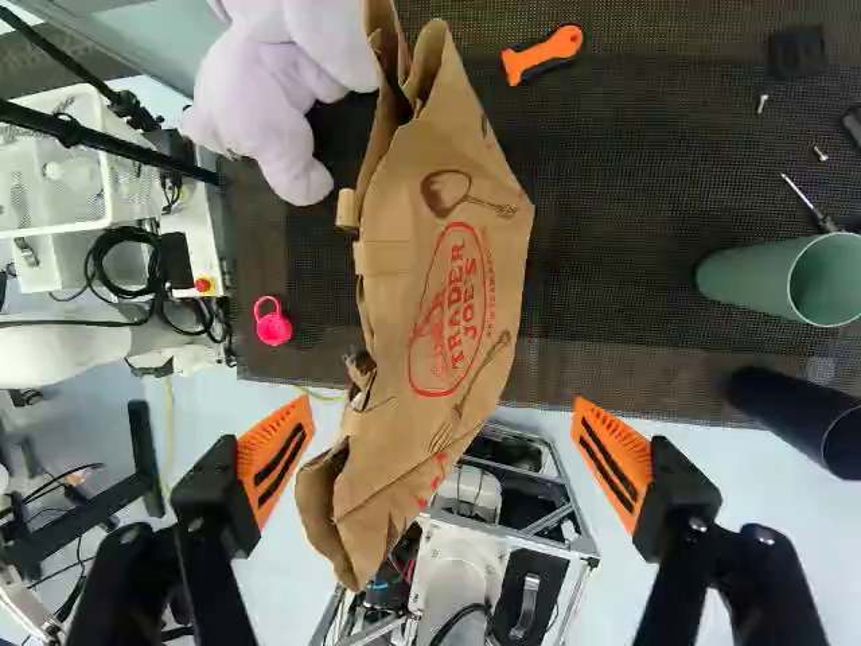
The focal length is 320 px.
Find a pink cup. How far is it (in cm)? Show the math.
Position in the image: (273, 326)
Edges: (258, 298), (280, 343)
Apparent size = sqrt((280 - 258)^2 + (343 - 298)^2) = 50 px
Actual size: about 8.5 cm
Distance = focal length * actual size / apparent size = 320 * 8.5 / 50 = 54.4 cm
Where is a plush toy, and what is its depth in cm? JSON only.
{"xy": [288, 54], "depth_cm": 36.6}
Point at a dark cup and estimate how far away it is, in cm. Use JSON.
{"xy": [784, 409], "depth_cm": 37.7}
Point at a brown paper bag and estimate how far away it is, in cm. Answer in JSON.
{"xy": [437, 207], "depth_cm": 26.2}
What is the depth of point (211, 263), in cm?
68.9
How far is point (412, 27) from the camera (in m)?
0.45
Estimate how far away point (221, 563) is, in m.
0.09
